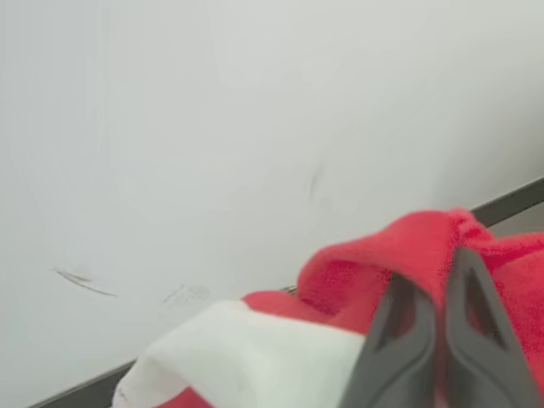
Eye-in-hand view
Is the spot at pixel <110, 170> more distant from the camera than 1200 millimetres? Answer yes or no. no
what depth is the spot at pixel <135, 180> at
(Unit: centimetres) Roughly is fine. about 61 centimetres
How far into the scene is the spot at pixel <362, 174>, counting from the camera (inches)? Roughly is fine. about 27 inches
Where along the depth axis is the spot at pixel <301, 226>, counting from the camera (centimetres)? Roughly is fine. about 71 centimetres
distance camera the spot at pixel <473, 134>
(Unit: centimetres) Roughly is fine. about 73 centimetres
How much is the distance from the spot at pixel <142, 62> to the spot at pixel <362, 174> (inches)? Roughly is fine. about 11 inches
